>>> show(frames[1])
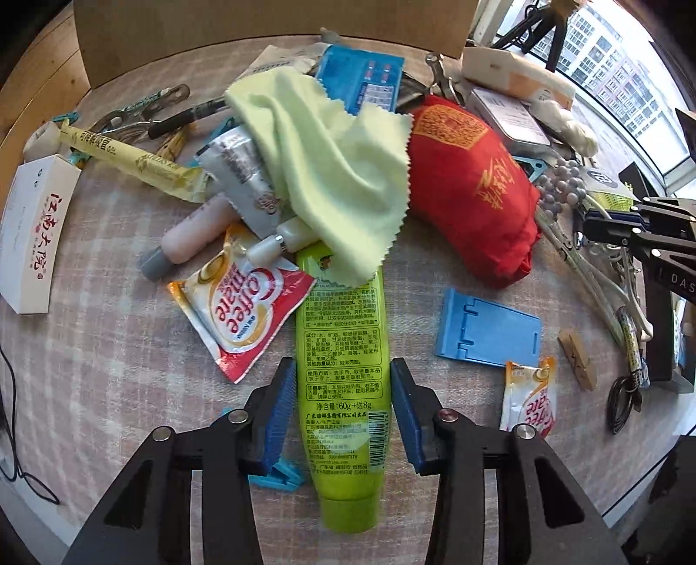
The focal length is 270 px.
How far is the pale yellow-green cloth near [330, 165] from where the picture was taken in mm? 120
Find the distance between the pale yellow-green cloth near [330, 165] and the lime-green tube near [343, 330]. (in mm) 79
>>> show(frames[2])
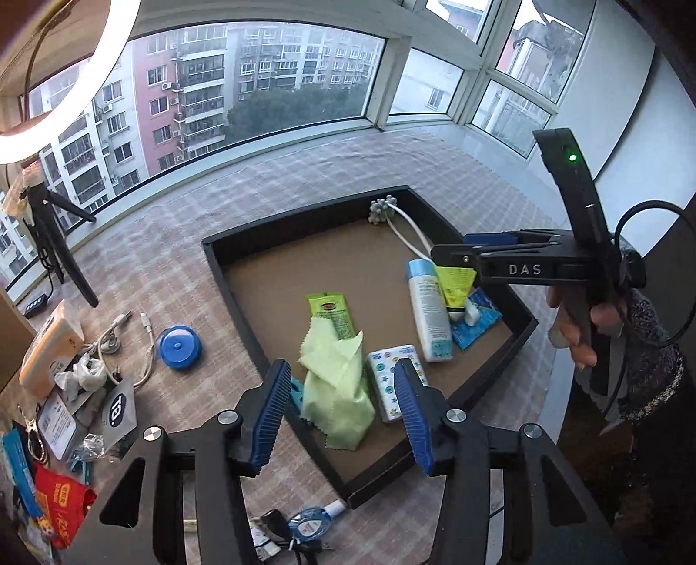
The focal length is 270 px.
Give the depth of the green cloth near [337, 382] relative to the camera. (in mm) 241
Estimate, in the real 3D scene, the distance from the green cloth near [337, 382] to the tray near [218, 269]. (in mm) 173
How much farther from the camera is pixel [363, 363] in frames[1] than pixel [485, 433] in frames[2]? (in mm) 48
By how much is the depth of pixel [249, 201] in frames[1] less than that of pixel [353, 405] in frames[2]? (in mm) 109
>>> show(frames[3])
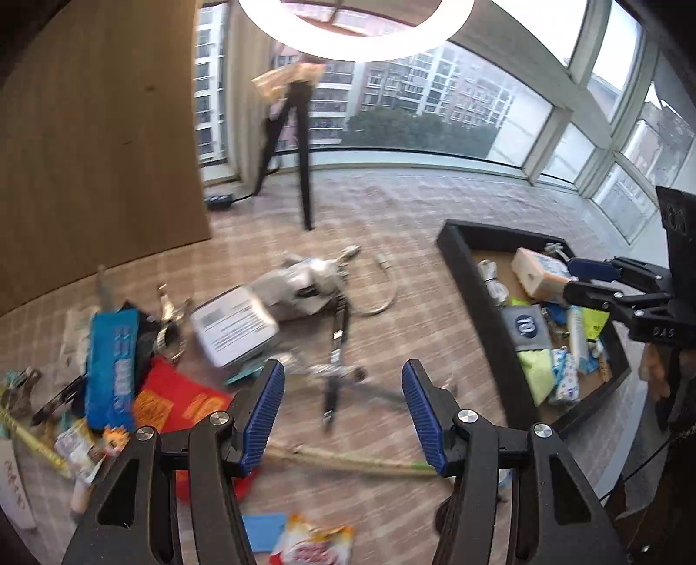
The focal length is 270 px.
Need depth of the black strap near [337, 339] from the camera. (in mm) 258
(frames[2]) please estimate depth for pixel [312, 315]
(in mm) 304
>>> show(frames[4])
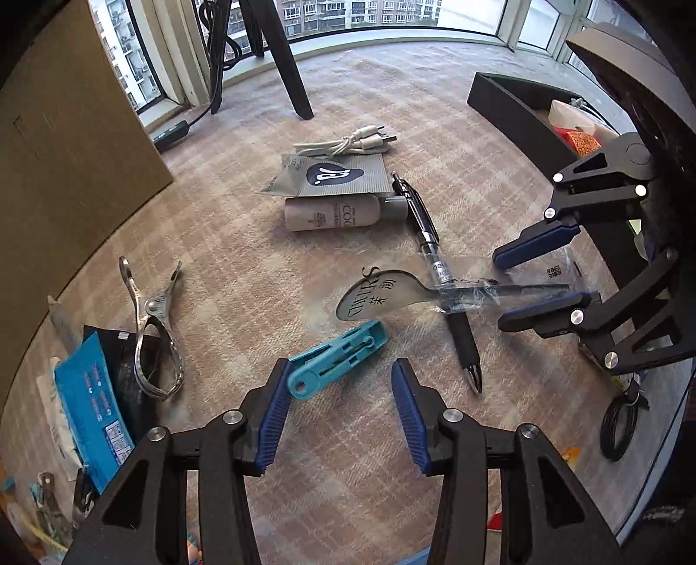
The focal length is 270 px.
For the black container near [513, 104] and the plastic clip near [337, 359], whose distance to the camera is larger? black container
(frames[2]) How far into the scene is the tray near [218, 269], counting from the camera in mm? 268
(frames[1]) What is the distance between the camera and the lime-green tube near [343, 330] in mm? 118
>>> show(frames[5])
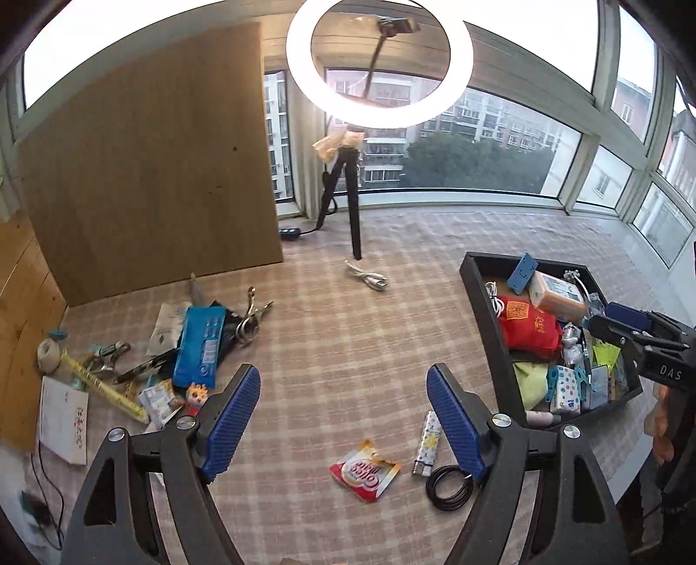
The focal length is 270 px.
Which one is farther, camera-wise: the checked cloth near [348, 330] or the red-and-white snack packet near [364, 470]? checked cloth
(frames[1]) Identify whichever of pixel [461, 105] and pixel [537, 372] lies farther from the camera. pixel [461, 105]
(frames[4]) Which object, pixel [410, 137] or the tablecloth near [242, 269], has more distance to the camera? pixel [410, 137]
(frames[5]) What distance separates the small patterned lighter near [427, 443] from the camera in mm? 264
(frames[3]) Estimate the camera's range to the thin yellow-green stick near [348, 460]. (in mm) 188
